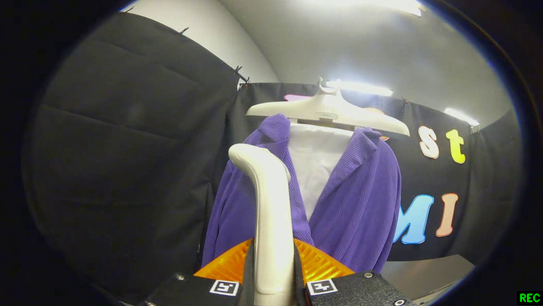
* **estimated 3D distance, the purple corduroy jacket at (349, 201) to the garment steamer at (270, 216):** 0.19 m
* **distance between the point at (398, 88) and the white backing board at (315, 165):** 3.29 m
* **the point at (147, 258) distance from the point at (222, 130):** 0.95 m
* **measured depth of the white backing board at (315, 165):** 0.30 m
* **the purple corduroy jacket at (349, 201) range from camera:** 0.25 m
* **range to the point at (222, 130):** 0.98 m
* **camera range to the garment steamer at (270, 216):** 0.12 m
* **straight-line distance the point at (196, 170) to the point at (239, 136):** 0.31 m
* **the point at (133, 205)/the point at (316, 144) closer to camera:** The point at (316, 144)
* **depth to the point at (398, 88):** 2.22 m
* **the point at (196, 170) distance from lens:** 0.80 m
